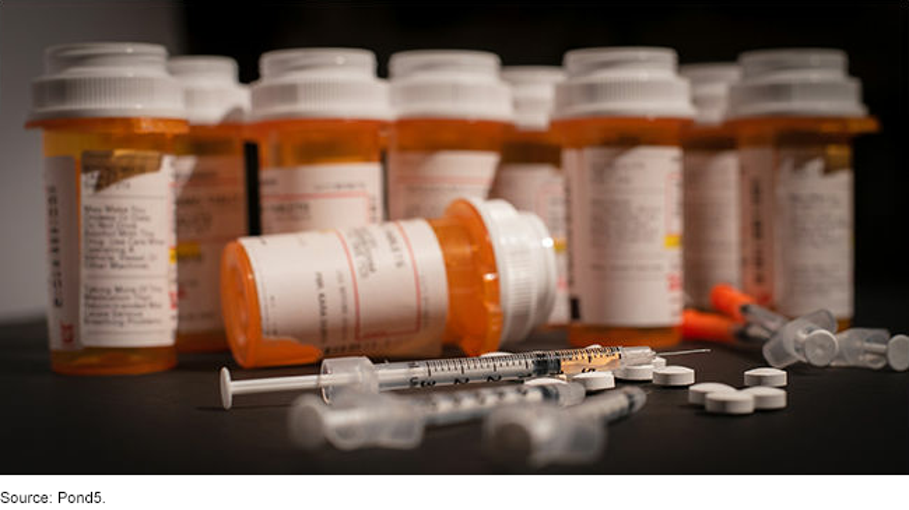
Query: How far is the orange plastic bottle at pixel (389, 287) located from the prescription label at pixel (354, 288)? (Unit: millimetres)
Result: The real-world distance between the orange plastic bottle at pixel (389, 287) and the prescription label at pixel (354, 288) is approximately 9mm.
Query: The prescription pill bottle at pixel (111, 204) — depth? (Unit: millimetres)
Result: The prescription pill bottle at pixel (111, 204) is at a depth of 393mm.
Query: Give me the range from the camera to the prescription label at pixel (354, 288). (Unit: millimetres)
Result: The prescription label at pixel (354, 288) sits 397mm from the camera.
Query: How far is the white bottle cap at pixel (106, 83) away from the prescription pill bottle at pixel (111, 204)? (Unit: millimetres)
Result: As the crow flies, the white bottle cap at pixel (106, 83) to the prescription pill bottle at pixel (111, 204) is 31mm.
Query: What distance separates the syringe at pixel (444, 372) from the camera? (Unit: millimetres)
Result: The syringe at pixel (444, 372) appears at a camera distance of 363mm.
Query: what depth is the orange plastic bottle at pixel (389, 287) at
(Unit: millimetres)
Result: The scene depth at the orange plastic bottle at pixel (389, 287) is 399mm.
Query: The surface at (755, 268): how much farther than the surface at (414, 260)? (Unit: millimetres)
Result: The camera's distance to the surface at (755, 268) is greater than its distance to the surface at (414, 260) by 66mm.
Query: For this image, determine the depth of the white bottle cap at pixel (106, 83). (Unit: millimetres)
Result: The white bottle cap at pixel (106, 83) lies at roughly 390mm from the camera.
